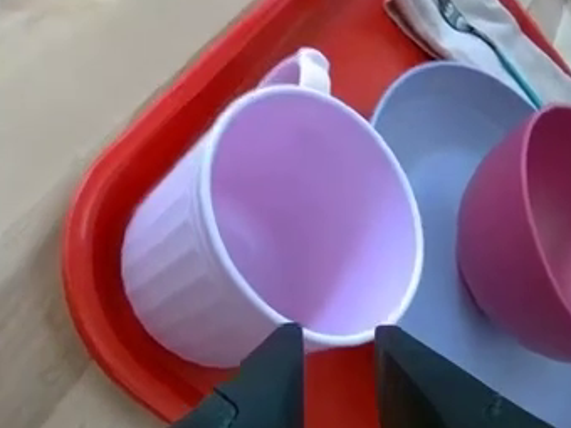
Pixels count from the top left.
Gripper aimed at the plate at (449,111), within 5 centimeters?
Nope
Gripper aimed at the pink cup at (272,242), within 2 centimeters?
Nope
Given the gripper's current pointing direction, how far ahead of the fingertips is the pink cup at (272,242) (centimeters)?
Roughly 14.1 centimeters ahead of the tips.
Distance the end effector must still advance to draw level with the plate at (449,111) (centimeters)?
Roughly 27.5 centimeters.
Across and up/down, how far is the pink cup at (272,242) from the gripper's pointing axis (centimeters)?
The gripper should go 2.2 centimeters to the left and 2.3 centimeters down.
